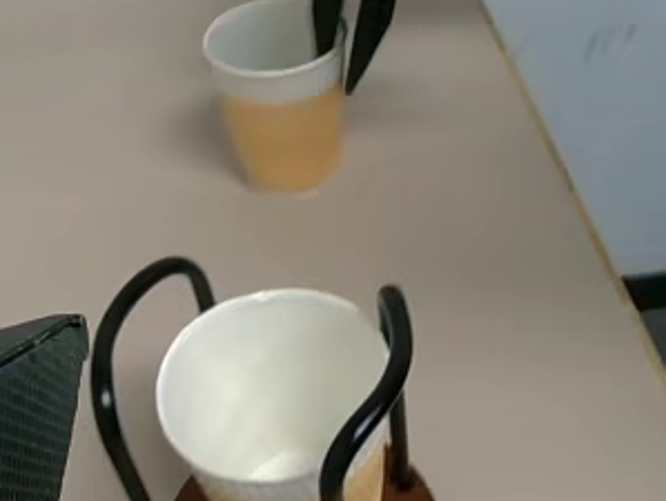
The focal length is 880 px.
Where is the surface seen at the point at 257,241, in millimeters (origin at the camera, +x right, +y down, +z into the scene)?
(-39, -4, 447)

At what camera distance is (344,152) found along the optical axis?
0.490m

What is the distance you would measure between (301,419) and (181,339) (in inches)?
2.35

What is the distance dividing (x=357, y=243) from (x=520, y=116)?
0.130 metres

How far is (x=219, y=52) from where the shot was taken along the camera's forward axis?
0.453 m

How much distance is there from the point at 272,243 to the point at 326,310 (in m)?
0.167

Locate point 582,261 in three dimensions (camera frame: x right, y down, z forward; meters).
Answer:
(0.117, 0.006, 0.421)

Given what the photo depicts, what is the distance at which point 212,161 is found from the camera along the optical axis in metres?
0.496

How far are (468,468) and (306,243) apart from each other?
0.147 meters

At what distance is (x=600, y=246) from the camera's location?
0.428 metres

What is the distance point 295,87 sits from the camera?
42.5cm

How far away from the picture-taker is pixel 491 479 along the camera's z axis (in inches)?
13.62

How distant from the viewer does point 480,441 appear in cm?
35.8

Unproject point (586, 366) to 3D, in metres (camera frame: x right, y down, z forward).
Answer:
(0.108, 0.050, 0.380)

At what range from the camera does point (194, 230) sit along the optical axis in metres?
0.459

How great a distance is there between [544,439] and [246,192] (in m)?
0.207

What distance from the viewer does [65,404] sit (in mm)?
94
